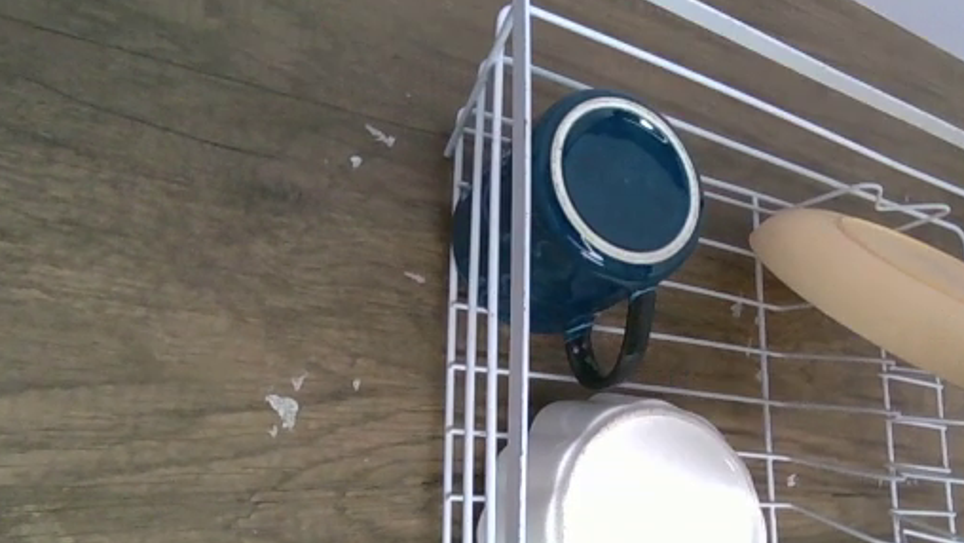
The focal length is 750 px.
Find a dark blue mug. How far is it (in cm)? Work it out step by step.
Location: (615, 200)
Edge pixels: (612, 384), (617, 94)
Size in the image = sqrt((617 - 612)^2 + (384 - 94)^2) = 290 px
Physical size ≈ 12.3 cm
Distance from the camera = focal length * physical size / size in the image = 750 * 12.3 / 290 = 31.8 cm
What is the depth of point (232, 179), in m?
0.315
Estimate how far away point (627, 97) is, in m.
0.305
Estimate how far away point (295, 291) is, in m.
0.320
